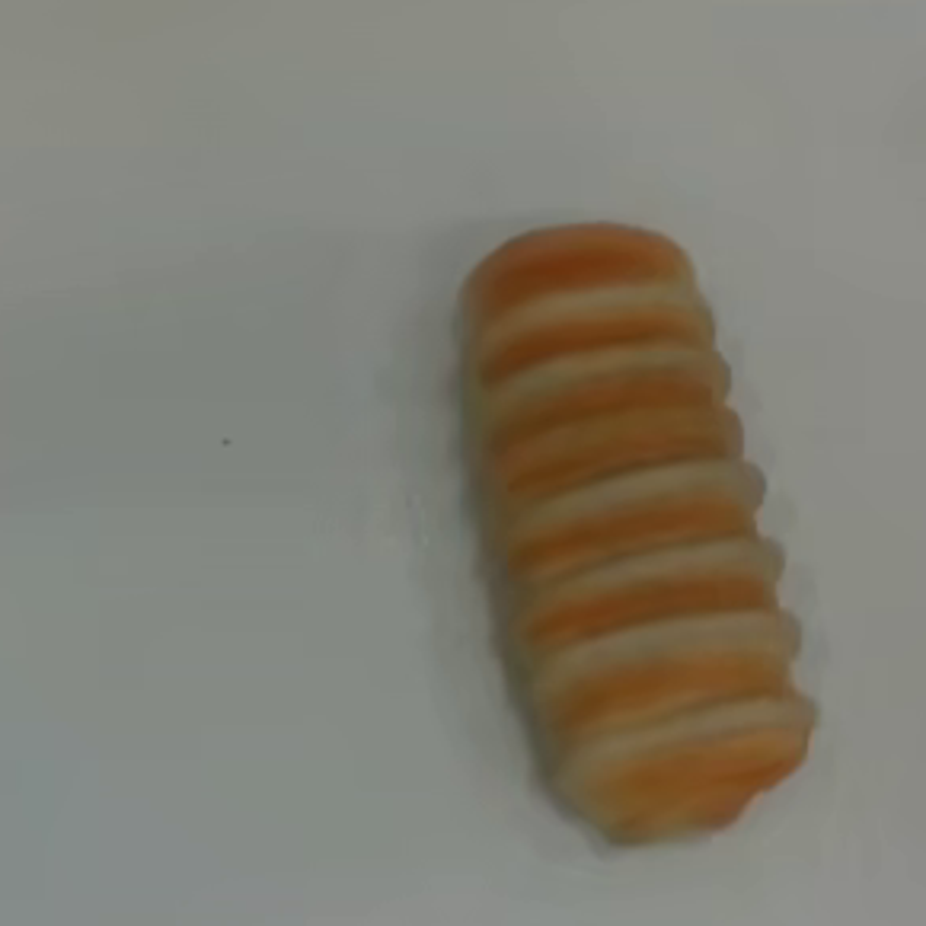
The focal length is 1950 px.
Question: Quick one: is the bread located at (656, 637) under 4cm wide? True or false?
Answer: False.

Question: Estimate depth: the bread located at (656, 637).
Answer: The bread located at (656, 637) appears at a camera distance of 43.1cm.

